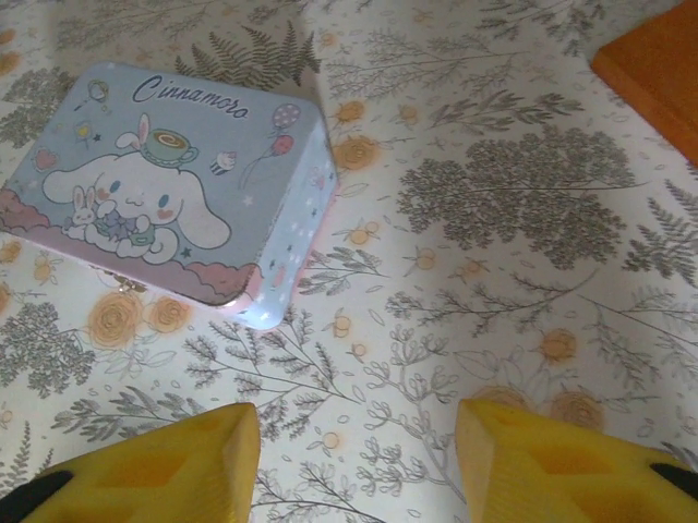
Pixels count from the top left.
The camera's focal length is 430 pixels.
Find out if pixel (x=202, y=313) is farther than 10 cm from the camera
Yes
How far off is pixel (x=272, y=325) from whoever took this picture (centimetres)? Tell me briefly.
26.8 cm, roughly.
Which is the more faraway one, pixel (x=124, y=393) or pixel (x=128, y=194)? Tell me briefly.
Pixel (x=124, y=393) lies farther out.
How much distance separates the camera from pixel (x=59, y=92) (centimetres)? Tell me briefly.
Its depth is about 38.5 cm.
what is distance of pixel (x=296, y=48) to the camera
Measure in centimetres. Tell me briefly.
36.2 cm, roughly.
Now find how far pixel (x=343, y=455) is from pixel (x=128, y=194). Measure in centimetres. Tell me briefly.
Somewhere around 19.2 cm.
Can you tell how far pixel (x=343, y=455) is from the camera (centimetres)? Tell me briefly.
Close to 24.3 cm.
